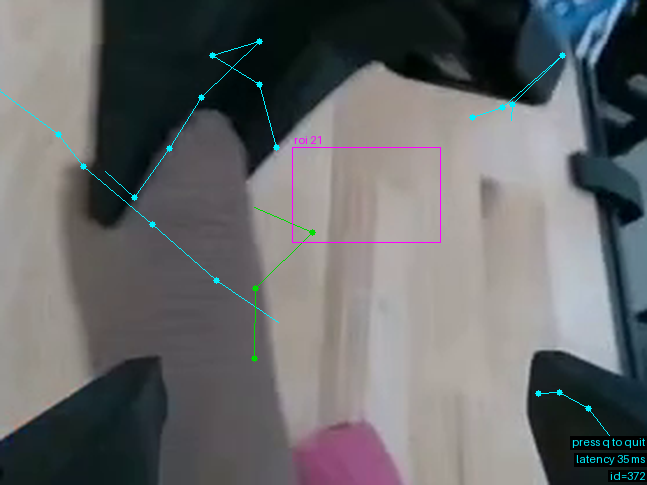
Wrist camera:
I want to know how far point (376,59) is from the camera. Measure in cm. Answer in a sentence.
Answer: In this image, the depth of point (376,59) is roughly 16.4 centimeters.
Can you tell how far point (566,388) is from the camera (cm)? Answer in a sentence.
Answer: The range from the camera to point (566,388) is 9.6 centimeters.
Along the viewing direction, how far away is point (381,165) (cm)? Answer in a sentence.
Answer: The z-distance from the camera to point (381,165) is 39.6 centimeters.
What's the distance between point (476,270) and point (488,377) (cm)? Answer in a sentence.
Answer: The distance separating point (476,270) and point (488,377) is roughly 5.8 centimeters.
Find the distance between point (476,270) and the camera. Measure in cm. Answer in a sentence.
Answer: In camera coordinates, point (476,270) has a depth of 39.8 centimeters.
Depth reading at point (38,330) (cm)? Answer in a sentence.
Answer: The estimated depth of point (38,330) from the camera is 27.0 centimeters.
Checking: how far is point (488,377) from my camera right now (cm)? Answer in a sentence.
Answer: The distance from the camera to point (488,377) comes out to 37.2 centimeters.
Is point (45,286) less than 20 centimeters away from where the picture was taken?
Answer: No.
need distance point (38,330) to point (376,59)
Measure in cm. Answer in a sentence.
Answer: From point (38,330) to point (376,59) it is 17.3 centimeters.
